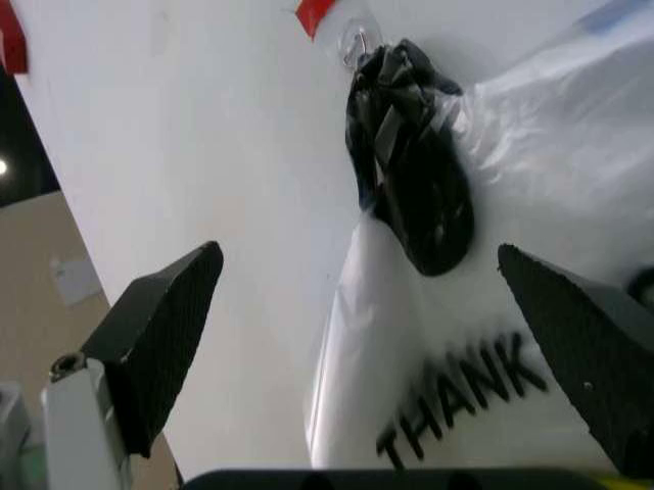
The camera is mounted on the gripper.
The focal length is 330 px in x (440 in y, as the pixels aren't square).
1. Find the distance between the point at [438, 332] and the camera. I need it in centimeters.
24.5 cm.
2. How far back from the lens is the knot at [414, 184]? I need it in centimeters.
21.1 cm.
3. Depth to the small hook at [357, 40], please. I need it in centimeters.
24.6 cm.
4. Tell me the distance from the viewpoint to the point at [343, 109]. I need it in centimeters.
26.9 cm.
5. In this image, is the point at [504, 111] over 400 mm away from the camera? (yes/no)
No.
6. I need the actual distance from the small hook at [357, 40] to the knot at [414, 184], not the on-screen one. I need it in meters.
0.099 m.
